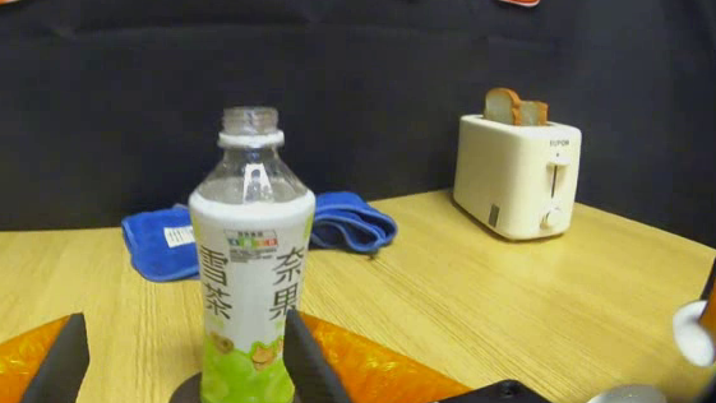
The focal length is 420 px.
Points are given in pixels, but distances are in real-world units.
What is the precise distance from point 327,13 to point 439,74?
0.231m

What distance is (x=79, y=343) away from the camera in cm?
11.3

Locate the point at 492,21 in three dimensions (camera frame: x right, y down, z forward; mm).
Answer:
(285, -348, 675)

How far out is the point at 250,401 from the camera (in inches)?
8.30

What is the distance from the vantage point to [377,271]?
0.476 meters

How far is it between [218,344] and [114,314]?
8.27 inches

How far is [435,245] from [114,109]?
48.5 cm

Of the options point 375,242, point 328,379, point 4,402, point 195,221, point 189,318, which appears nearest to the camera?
point 4,402

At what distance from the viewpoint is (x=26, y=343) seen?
90 millimetres

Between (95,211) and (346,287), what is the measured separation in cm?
37.8

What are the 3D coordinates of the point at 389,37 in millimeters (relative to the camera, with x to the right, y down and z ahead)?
(67, -278, 594)

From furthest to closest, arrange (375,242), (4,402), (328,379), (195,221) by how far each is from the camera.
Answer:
(375,242), (195,221), (328,379), (4,402)

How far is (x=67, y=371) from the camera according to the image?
0.315 feet

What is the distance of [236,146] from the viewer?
0.169 metres

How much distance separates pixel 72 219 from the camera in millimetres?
488

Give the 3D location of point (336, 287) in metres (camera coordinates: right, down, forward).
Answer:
(-0.018, 0.103, 0.431)

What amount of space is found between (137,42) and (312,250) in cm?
38.7

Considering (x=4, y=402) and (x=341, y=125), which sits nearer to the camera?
(x=4, y=402)

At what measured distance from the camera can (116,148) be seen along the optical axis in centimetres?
47.8

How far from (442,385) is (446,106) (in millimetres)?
643

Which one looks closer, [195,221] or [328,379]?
[328,379]

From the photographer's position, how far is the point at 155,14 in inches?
17.03

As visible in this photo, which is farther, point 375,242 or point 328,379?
point 375,242
